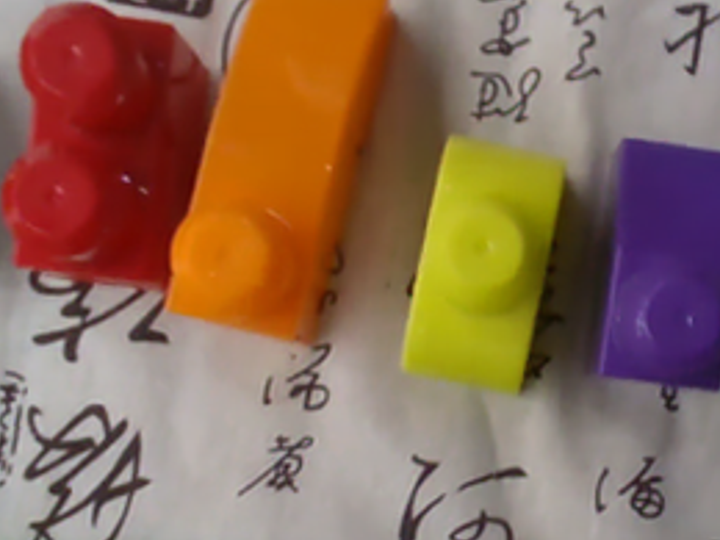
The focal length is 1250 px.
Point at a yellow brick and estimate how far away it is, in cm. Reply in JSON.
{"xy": [499, 184], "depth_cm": 30.1}
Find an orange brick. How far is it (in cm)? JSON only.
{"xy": [253, 247], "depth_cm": 28.1}
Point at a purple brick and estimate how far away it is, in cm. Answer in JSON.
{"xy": [671, 286], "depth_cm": 28.7}
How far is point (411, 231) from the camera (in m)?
0.34
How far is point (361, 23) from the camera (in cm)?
31.2
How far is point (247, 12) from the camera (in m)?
0.34
